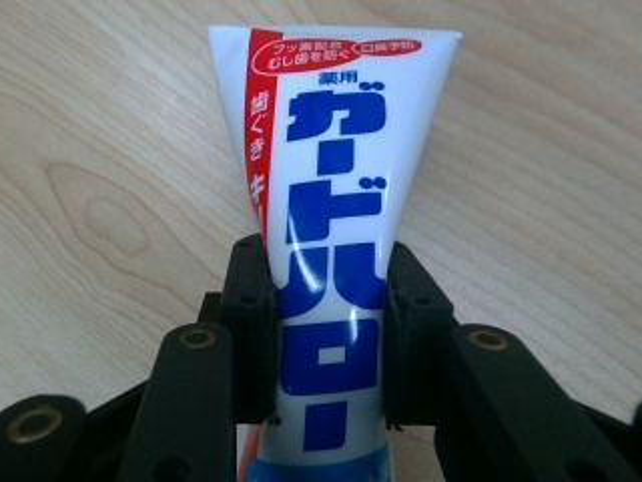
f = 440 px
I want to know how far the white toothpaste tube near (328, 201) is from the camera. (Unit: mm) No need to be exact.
86 millimeters
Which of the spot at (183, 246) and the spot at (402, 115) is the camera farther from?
the spot at (183, 246)
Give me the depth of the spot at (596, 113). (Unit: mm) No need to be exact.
142 millimeters
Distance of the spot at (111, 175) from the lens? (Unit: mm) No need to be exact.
136 millimeters
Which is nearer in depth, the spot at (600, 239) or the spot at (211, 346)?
the spot at (211, 346)
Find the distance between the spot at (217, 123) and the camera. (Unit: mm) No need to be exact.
139 millimeters
